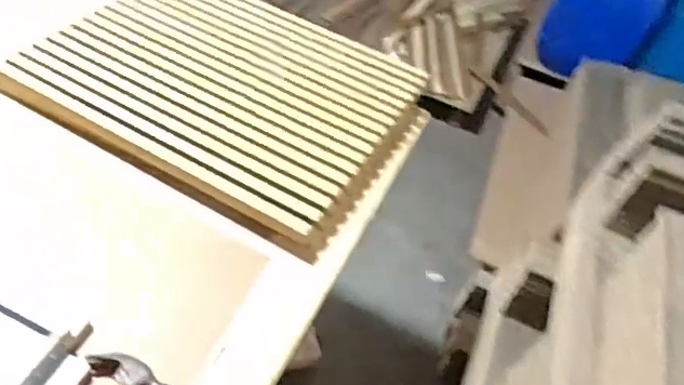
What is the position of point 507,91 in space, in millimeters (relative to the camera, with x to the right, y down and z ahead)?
(687, -426, 2826)

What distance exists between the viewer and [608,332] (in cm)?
99.3

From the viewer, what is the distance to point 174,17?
3.891 feet

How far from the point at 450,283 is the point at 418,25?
137.8cm

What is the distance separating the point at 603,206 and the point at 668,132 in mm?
180

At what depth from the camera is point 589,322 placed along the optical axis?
106.1 cm

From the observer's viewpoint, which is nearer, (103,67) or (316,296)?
(316,296)

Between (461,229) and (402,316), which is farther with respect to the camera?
(461,229)

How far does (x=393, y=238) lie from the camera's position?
1.979 meters

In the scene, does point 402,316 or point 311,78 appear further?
point 402,316

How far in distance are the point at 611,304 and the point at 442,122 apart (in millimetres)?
1738

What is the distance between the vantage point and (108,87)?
99.5 centimetres

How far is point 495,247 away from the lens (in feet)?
6.592

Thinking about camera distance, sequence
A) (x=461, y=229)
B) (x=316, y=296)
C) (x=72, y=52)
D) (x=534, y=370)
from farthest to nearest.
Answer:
(x=461, y=229) → (x=534, y=370) → (x=72, y=52) → (x=316, y=296)

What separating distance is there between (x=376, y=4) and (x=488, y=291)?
62.34 inches

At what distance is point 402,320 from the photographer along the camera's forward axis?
1867 millimetres

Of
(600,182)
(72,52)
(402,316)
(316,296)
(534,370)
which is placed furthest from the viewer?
(402,316)

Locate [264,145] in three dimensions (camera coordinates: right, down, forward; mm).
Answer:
(-126, -74, 978)

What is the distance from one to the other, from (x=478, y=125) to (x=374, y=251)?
0.965m

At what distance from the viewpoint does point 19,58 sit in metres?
0.971

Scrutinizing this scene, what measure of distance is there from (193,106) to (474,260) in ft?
4.112

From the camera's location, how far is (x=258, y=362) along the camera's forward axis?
0.699 m

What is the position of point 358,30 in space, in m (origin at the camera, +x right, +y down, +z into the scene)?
(0.056, -0.708, 2.817)
